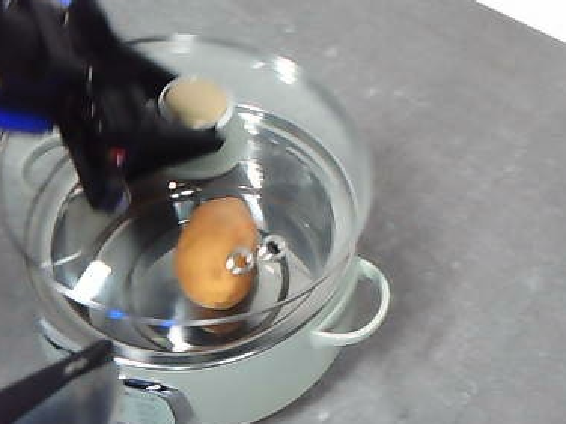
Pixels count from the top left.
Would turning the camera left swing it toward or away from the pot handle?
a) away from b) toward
a
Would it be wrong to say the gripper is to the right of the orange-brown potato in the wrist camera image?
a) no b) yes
a
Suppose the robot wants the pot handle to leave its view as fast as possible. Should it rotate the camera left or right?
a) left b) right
a
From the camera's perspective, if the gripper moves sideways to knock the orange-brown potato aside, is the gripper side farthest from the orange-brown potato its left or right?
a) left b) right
b
